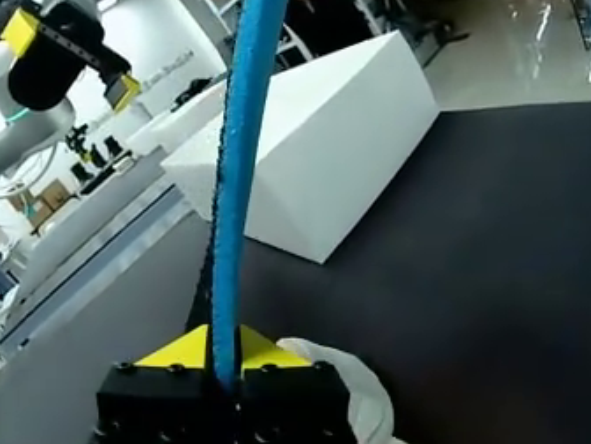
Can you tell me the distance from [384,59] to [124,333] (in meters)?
0.553

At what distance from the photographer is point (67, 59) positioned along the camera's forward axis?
0.277 metres

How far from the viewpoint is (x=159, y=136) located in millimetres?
1544

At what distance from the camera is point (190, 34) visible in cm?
436.4

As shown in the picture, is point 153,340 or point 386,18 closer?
point 153,340

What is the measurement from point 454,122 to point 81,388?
2.203ft

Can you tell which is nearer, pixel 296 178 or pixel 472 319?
pixel 472 319

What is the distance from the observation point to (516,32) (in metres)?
2.369

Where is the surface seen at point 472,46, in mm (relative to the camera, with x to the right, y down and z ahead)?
(1584, -1421, 2659)

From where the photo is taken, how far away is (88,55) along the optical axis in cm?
28.1

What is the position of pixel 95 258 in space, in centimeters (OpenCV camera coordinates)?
(-60.6, 12.1, 101.5)

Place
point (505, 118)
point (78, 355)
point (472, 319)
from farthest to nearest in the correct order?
point (78, 355), point (505, 118), point (472, 319)

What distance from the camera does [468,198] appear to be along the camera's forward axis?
362 mm

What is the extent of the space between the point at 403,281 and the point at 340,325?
71 millimetres

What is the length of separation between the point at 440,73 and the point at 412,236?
2.735 metres

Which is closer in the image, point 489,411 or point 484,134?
point 489,411

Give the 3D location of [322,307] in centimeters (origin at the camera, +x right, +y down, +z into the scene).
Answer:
(2.9, 8.5, 36.5)

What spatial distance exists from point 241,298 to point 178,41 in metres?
4.798

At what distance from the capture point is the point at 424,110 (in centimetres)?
49.5

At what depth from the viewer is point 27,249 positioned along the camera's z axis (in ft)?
11.526

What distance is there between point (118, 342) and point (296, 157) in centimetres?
40.1

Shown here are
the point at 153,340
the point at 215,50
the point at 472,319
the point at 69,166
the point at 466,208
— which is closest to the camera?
the point at 472,319

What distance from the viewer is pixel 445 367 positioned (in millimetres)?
242
